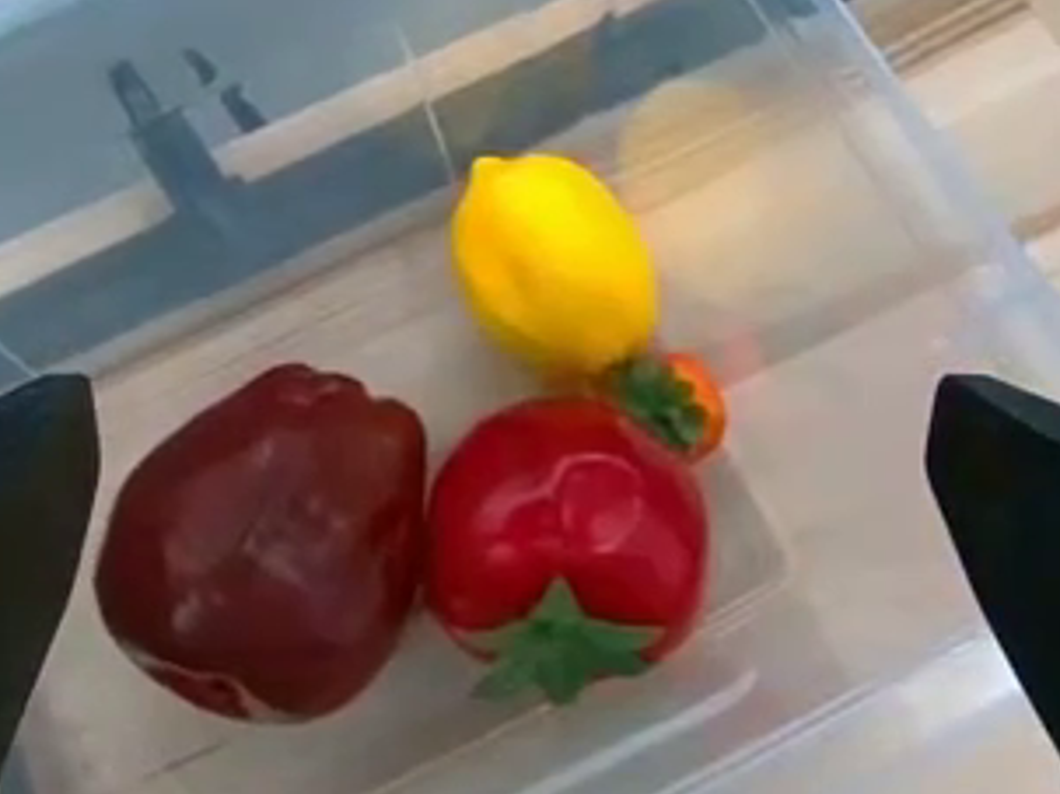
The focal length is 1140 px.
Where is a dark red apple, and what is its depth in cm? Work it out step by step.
Location: (267, 533)
Edges: (211, 713), (325, 371)
Span in pixels = sqrt((325 - 211)^2 + (713 - 371)^2) = 360 px
Real span: about 8.4 cm
Distance from the camera = focal length * real span / span in pixels = 1140 * 8.4 / 360 = 26.6 cm
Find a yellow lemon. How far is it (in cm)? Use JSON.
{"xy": [550, 257], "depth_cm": 29.8}
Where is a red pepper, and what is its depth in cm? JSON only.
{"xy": [564, 533], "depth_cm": 25.7}
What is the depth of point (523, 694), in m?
0.302
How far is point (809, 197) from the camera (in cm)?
34.5
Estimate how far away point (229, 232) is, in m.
0.341
